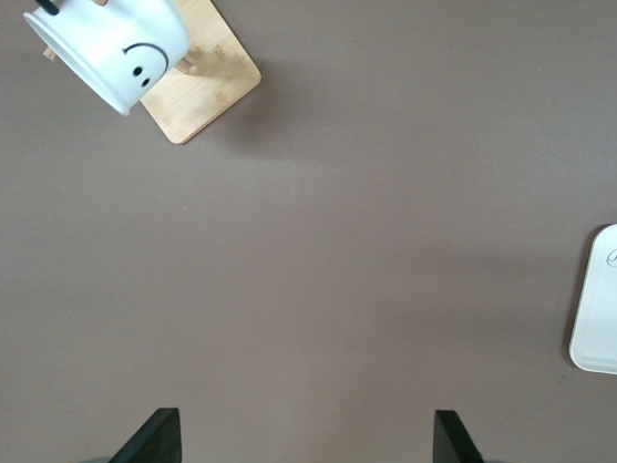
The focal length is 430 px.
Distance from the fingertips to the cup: 13 in.
